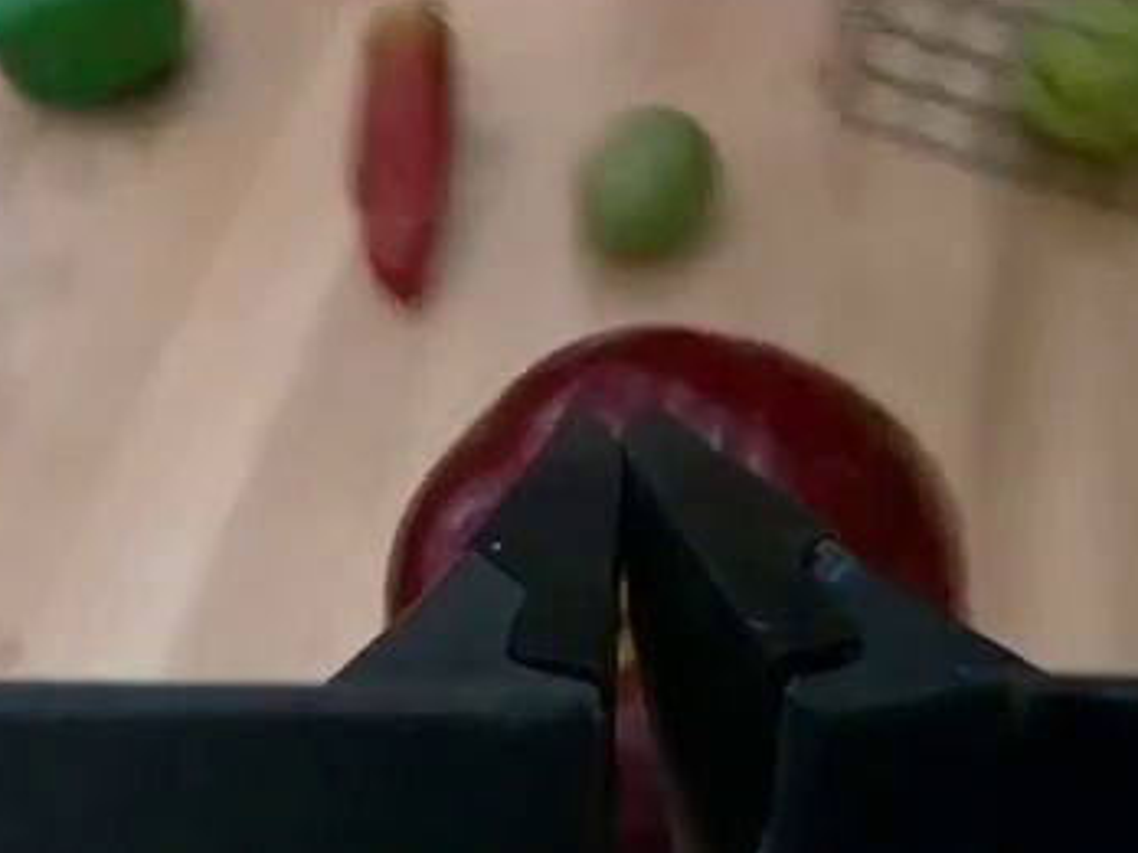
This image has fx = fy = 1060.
Input: If this photo were flipped left-to-right, on which side would the dark red apple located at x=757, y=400 appear, left or right?
Output: left
Input: If the image is read out row by row starting from the top, is the green lime-looking fruit located at x=649, y=181 reached after the dark red apple?
Output: no
Input: When painting this scene from back to front, would the dark red apple be painted before the green lime-looking fruit located at x=649, y=181?
Output: no
Input: After a horizontal flip (left swapped with right), which half of the image would the dark red apple be in, right or left?
Output: left
